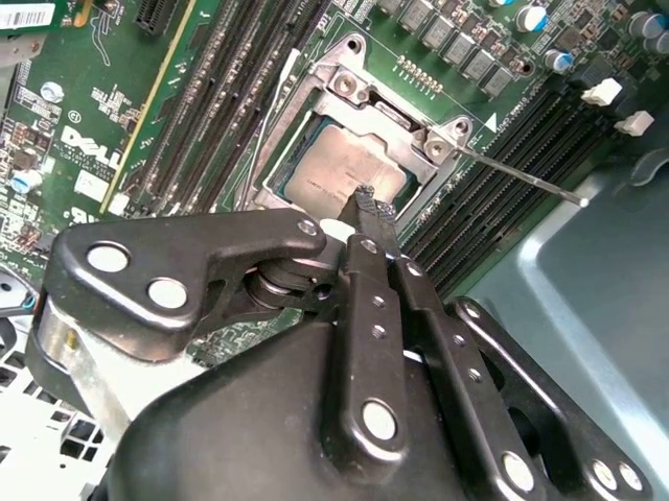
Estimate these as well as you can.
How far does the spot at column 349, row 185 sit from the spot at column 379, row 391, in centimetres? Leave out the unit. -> 12.5
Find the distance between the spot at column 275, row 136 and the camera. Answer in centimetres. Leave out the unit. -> 17.6
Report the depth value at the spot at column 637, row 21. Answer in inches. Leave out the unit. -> 6.0
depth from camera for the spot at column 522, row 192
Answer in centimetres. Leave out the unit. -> 19.0
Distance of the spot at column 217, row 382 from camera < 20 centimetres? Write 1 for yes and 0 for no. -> 1
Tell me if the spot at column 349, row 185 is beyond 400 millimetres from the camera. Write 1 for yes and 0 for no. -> 0
